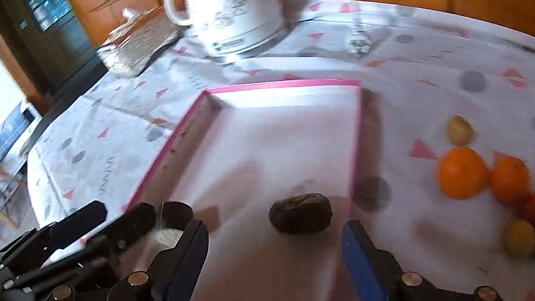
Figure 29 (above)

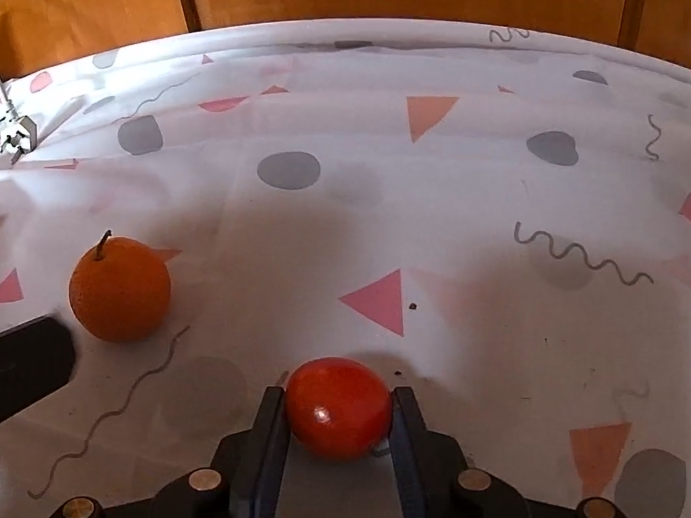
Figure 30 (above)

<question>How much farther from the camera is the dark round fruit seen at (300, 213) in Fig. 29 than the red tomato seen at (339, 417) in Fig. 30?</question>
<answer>0.076 metres</answer>
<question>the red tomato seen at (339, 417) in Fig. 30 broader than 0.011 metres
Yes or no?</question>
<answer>yes</answer>
